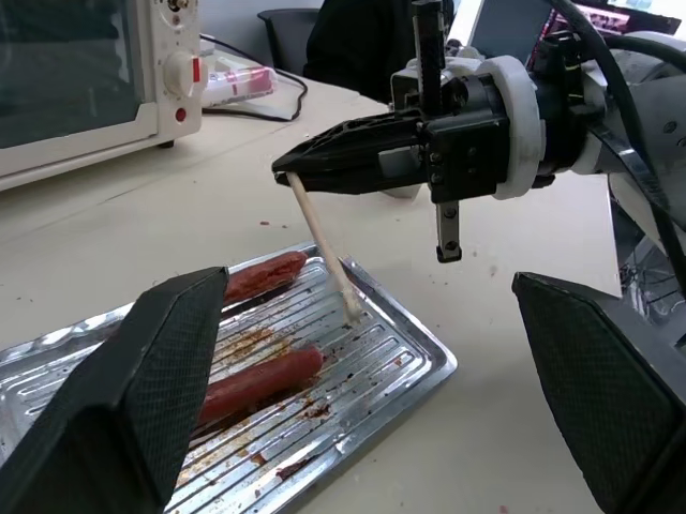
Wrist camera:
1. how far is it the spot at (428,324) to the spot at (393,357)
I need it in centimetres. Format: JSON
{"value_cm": 4.6}
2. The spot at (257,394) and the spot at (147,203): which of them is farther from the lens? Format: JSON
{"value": "spot at (147,203)"}
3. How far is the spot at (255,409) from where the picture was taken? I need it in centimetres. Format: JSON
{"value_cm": 21.0}
